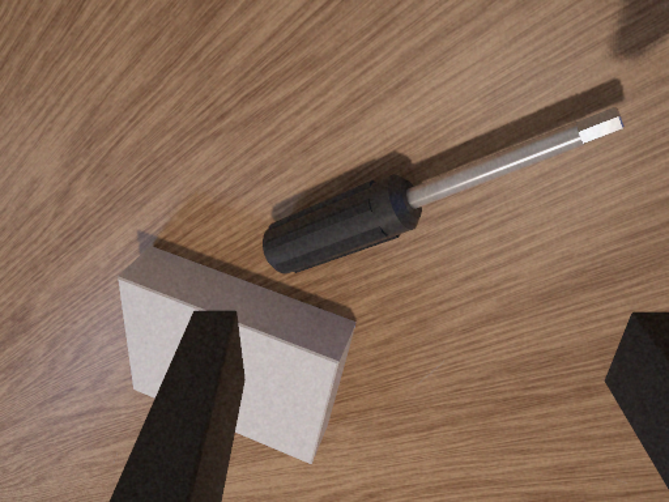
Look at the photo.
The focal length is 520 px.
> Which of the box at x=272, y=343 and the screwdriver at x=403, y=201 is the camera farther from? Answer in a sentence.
It's the box.
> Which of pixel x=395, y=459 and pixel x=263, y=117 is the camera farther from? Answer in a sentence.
It's pixel x=395, y=459.
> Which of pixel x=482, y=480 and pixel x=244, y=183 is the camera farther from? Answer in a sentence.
It's pixel x=482, y=480.
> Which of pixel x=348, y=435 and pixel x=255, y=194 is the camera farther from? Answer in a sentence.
It's pixel x=348, y=435.
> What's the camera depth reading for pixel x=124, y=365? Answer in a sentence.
Pixel x=124, y=365 sits about 307 millimetres away.
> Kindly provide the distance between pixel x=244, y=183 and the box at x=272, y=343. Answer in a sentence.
My estimate is 65 millimetres.
